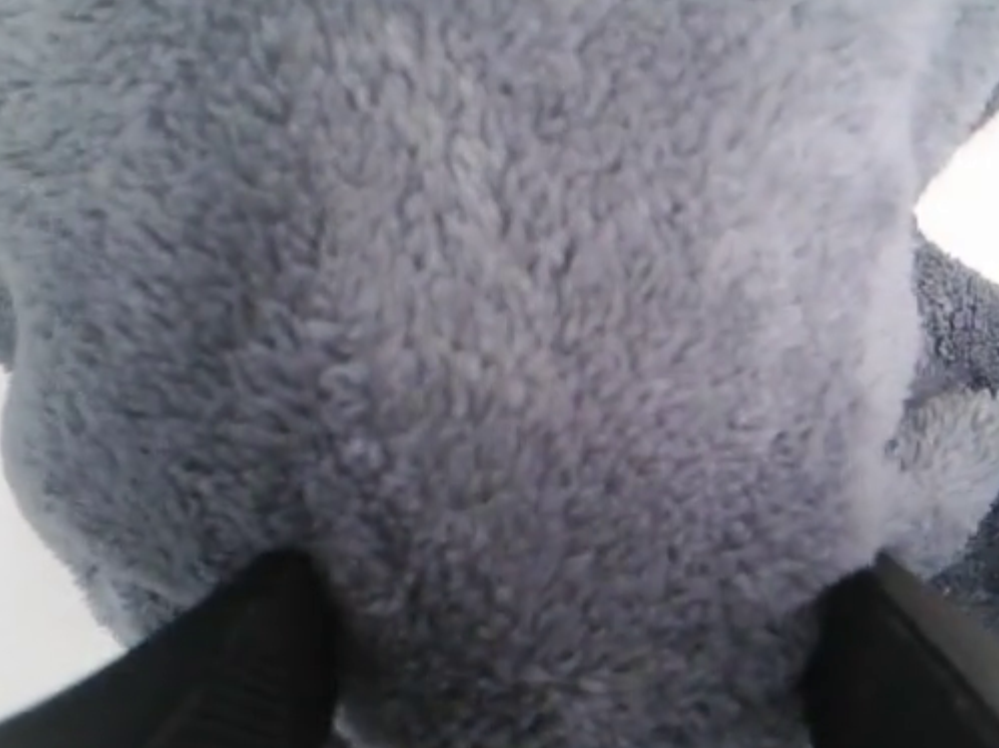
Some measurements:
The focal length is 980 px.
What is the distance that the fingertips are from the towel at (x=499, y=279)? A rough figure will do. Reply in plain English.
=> Measured from the fingertips, the towel at (x=499, y=279) is 0.05m away.
